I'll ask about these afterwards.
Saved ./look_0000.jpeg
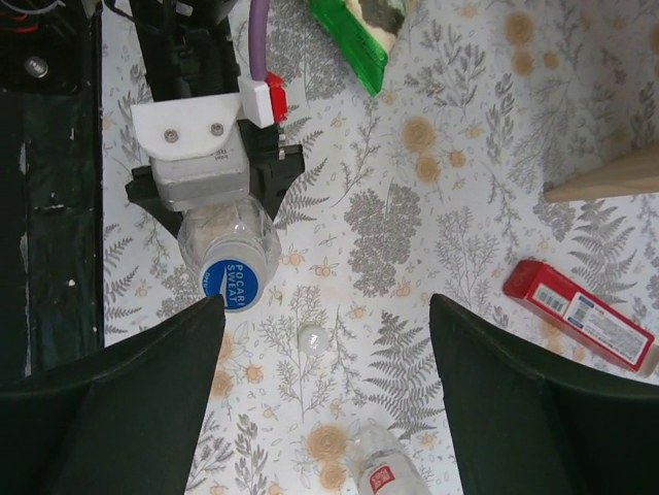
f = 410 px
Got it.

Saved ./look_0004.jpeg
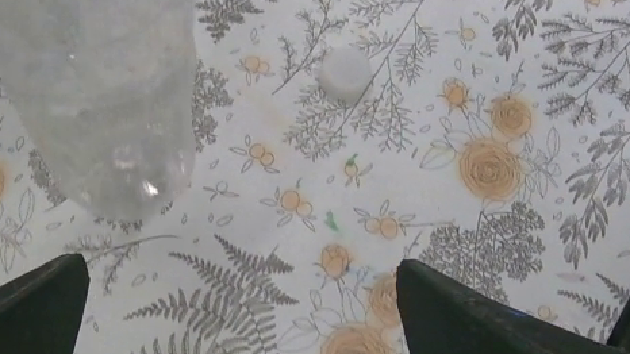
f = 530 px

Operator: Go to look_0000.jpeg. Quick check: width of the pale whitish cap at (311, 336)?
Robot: Roughly 34 millimetres.
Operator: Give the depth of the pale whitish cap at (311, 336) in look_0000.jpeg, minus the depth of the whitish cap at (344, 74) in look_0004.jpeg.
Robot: 113 millimetres.
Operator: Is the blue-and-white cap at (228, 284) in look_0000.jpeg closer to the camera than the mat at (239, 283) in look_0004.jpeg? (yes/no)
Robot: Yes.
